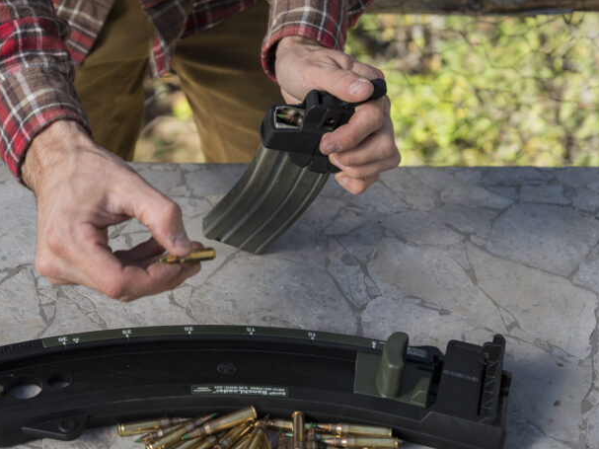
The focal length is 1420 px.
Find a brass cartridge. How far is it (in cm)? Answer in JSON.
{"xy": [360, 442], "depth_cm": 102.2}
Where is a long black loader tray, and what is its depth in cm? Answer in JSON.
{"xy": [241, 381], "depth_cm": 104.4}
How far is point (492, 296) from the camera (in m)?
1.169
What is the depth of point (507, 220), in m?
1.259
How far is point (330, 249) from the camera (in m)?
1.219
